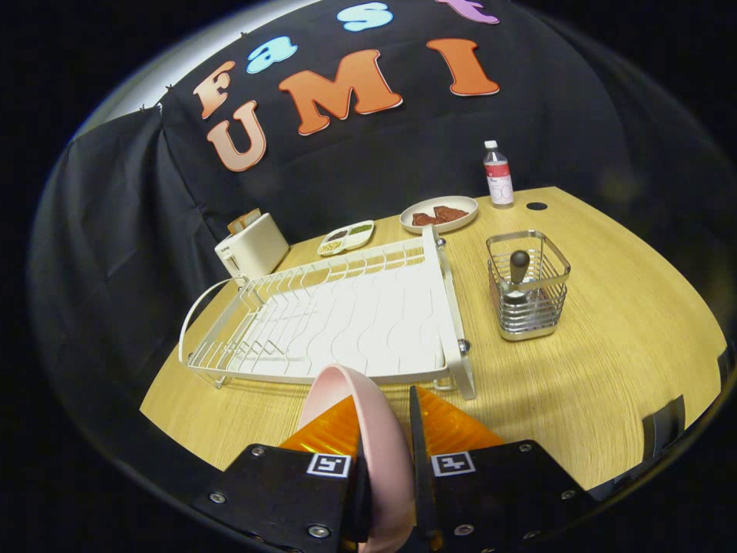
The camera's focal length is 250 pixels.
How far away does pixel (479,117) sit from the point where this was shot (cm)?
52 centimeters.
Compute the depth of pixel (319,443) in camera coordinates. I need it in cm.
8 centimeters.
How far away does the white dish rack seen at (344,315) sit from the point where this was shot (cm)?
38 centimeters.
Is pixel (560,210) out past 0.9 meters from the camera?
No.
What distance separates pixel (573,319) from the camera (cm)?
22 centimeters.
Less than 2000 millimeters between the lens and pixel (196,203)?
Yes.
